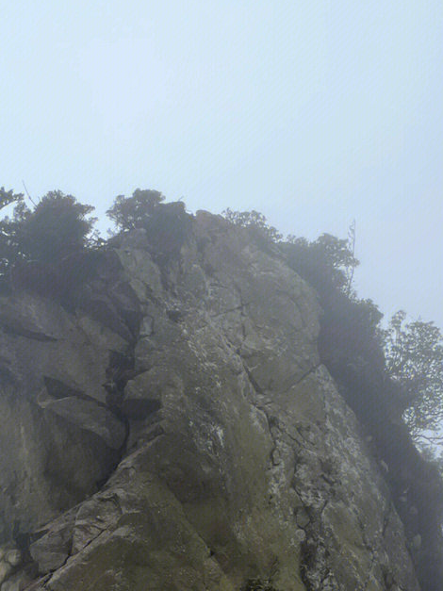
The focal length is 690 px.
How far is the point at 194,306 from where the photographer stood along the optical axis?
13.1 metres

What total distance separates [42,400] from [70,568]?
10.6ft

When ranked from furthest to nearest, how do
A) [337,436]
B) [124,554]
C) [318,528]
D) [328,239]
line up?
1. [328,239]
2. [337,436]
3. [318,528]
4. [124,554]

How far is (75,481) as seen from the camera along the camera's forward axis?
9.90 meters

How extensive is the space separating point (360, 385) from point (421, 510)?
3.35 metres

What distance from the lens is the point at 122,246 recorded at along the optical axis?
43.3 ft

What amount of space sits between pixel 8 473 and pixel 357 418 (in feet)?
25.3

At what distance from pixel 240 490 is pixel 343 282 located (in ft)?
32.4

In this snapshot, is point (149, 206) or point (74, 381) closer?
point (74, 381)

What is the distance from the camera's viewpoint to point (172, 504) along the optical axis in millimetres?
9189

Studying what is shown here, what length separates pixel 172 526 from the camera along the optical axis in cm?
889

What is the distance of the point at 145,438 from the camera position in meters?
9.94

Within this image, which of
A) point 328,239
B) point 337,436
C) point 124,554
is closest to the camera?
point 124,554

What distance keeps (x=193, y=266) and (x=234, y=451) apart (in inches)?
184

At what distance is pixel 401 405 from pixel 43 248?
9.08m

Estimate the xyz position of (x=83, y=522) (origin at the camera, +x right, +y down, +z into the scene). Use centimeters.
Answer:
(-171, 282, 854)

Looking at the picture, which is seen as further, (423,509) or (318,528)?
(423,509)

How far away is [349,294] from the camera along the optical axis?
1863cm

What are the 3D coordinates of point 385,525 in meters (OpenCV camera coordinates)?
(3.23, 4.56, 12.91)

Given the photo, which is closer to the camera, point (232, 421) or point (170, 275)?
point (232, 421)

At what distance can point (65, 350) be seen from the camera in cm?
1130

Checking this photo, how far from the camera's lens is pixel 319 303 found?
676 inches

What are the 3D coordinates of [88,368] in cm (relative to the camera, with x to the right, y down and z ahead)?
(-203, 117, 1111)
